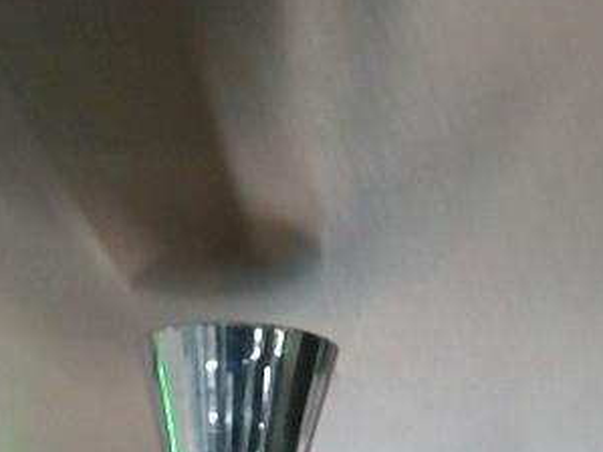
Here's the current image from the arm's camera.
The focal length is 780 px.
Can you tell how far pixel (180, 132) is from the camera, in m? 0.108
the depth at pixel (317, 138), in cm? 11.2
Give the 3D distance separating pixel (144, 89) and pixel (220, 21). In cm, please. 1.6
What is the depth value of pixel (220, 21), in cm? 8.8
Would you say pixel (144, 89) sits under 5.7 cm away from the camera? nope
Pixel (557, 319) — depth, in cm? 20.0
